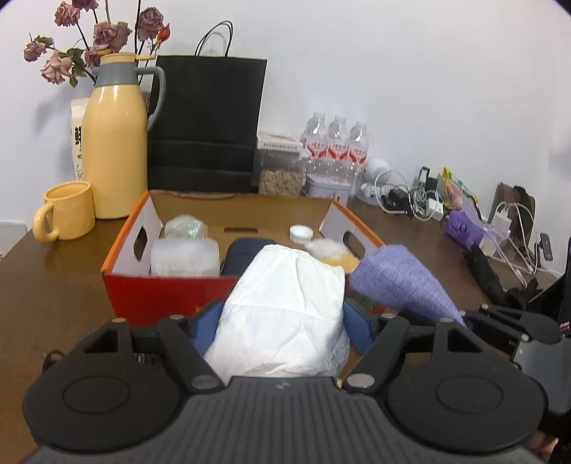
Is pixel (85, 312) out past 10 cm from the camera? Answer yes or no.
Yes
What is the distance between the camera and pixel (185, 256), in centimetres? Leave out the unit.
23.4
Could you work out the distance between pixel (344, 33) and pixel (85, 312), in centimetres? Leave out the unit.
81.7
